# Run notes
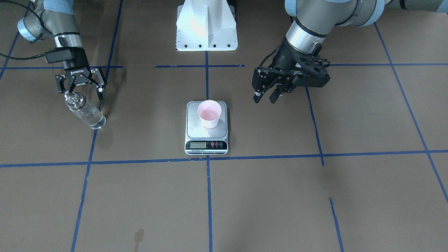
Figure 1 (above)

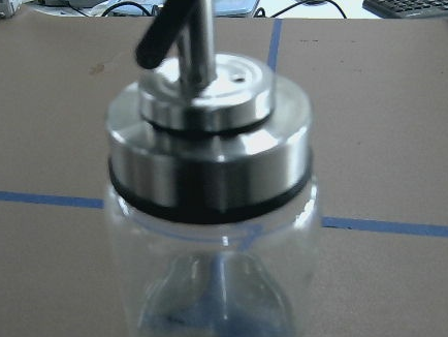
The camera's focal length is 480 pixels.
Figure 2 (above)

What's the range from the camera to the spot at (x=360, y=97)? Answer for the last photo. 47.1 cm
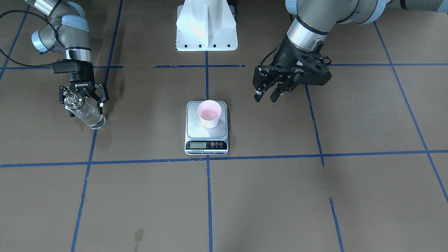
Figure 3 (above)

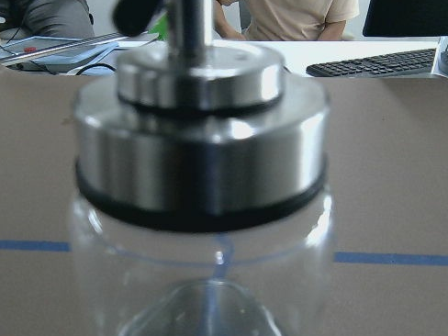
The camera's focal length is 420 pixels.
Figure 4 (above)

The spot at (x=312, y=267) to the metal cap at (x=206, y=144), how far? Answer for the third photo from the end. 20.9 cm
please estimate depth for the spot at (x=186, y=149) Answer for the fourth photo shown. 22.1 cm
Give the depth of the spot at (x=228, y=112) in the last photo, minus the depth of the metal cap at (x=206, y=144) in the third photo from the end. 14.1 cm
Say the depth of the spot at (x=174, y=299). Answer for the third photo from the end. 12.7 cm
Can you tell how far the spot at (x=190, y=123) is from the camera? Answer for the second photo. 10.4 cm
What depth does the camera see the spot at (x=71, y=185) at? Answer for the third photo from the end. 36.1 cm
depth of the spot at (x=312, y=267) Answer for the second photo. 29.4 cm
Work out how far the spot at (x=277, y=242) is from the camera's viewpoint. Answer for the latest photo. 23.7 cm
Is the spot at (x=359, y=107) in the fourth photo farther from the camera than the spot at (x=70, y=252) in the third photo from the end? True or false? true
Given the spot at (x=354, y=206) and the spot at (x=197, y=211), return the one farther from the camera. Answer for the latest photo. the spot at (x=354, y=206)
